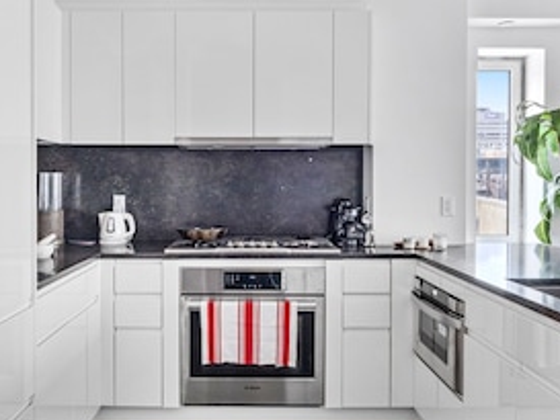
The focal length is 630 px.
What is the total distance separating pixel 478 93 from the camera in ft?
14.2

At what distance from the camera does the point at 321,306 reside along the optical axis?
3376mm

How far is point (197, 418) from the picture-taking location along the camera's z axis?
339 centimetres

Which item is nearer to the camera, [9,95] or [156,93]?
[9,95]

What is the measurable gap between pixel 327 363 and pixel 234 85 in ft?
5.35

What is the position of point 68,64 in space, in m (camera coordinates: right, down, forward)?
(-1.23, -0.85, 3.59)

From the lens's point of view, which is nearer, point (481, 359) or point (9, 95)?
point (9, 95)

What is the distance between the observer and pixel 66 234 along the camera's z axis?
3934 mm

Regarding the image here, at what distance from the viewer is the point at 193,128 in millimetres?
3645

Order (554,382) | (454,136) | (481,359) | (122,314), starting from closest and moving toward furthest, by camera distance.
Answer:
(554,382), (481,359), (122,314), (454,136)

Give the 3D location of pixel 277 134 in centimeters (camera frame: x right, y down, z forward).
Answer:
(-2, -44, 366)

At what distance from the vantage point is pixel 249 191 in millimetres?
3978

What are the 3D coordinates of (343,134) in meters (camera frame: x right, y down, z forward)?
(0.36, -0.44, 3.70)

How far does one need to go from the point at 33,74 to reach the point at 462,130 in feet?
8.67

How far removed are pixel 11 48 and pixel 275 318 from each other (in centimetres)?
195

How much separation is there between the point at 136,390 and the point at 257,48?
200cm

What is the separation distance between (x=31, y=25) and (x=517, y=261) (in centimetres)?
223

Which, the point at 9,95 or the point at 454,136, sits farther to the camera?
the point at 454,136

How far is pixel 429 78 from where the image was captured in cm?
387

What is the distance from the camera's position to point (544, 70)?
4279 millimetres

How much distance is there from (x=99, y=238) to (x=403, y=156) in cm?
192

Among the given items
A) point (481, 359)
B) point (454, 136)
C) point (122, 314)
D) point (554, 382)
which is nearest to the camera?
point (554, 382)

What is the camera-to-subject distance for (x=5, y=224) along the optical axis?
6.07 ft
